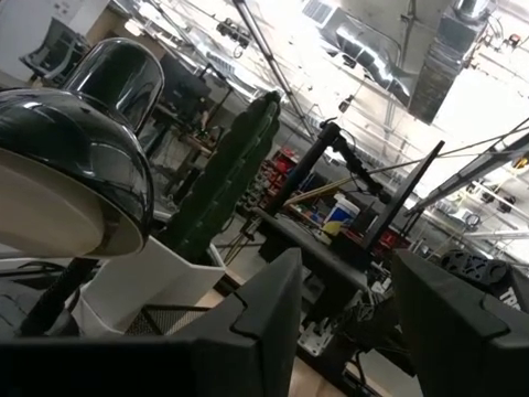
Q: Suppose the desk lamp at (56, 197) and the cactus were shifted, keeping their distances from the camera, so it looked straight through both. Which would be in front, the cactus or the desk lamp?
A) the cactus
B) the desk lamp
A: B
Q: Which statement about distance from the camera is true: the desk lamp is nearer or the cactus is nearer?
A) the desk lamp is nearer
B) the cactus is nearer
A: A
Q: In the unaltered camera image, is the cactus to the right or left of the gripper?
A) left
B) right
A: A
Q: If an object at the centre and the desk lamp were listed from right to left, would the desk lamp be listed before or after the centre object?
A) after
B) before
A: A
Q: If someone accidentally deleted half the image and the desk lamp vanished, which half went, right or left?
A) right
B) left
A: B
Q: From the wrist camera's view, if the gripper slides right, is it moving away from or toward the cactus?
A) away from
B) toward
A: A
